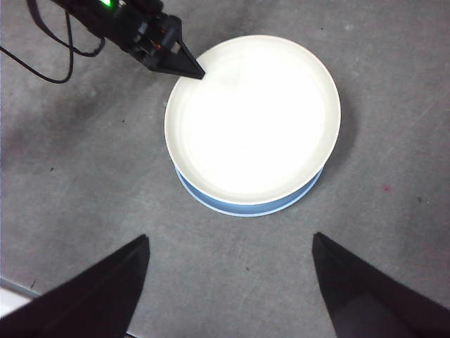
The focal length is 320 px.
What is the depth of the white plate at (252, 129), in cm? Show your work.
Real size ≈ 20.9 cm
Opposite edges: (194, 185), (313, 54)
Size in the image = √((313 - 194)² + (185 - 54)²) = 177 px
Depth = focal length × real size / size in the image = 320 × 20.9 / 177 = 37.8 cm
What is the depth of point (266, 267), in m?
0.36
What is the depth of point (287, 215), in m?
0.39
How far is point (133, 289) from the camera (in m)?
0.11
